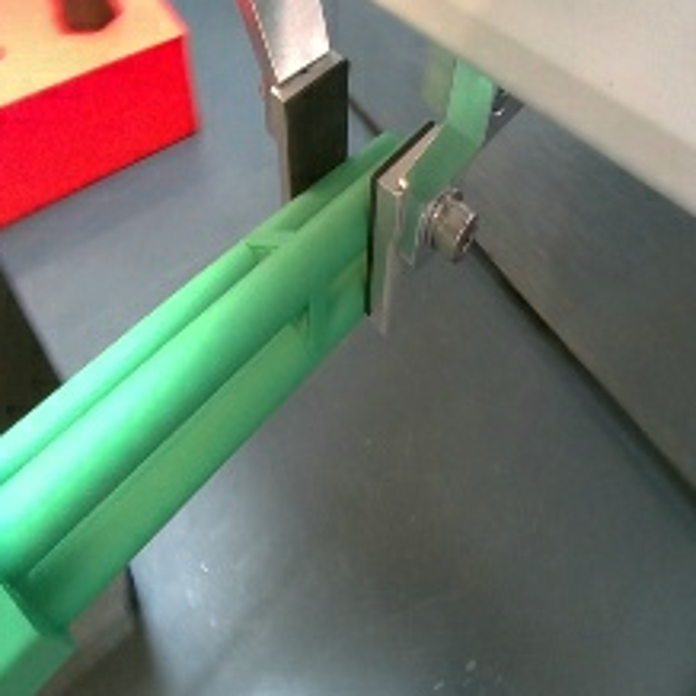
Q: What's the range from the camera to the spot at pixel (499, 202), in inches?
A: Maybe 10.5 in.
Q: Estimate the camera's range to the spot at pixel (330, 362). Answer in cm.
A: It's roughly 24.1 cm from the lens.
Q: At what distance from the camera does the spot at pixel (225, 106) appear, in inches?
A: Somewhere near 13.1 in.
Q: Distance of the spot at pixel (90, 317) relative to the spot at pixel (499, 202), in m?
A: approx 0.215 m
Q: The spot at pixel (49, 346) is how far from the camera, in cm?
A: I'd estimate 23.6 cm.
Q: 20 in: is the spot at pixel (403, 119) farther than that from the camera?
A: No.
